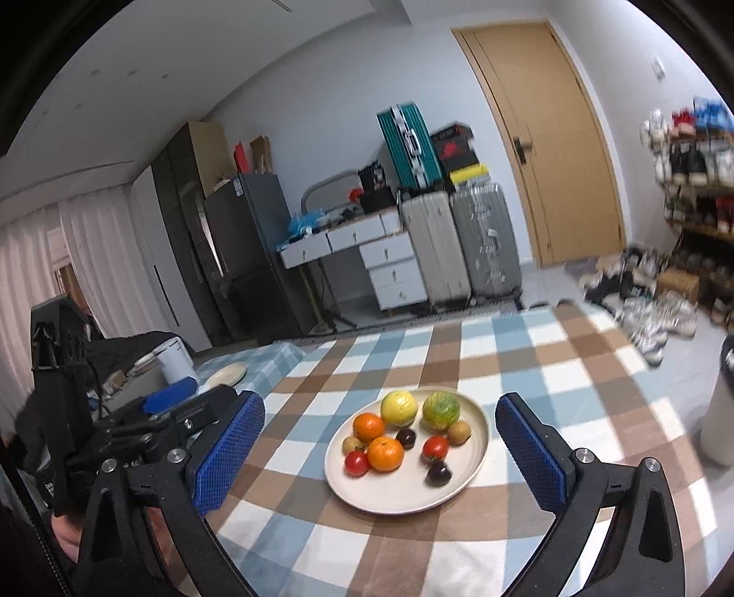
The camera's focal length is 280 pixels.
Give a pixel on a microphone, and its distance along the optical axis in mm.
I don't see any microphone in this image.

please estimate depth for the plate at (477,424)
Approx. 304 mm.

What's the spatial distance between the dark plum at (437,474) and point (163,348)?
Approx. 1168 mm.

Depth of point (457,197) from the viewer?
Approx. 1609 mm.

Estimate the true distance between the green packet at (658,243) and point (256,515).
I don't see the green packet anywhere in the frame.

